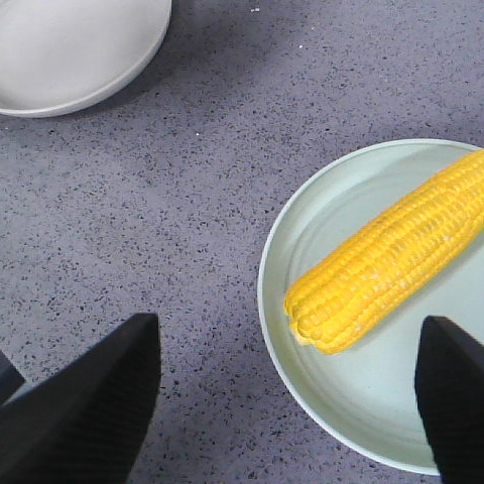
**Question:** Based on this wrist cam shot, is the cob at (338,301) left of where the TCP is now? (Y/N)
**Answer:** N

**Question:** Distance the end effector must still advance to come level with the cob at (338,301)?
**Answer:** 12.0 cm ahead.

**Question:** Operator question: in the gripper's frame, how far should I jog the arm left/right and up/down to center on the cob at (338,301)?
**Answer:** Shift 2.4 cm to the right and 5.5 cm down.

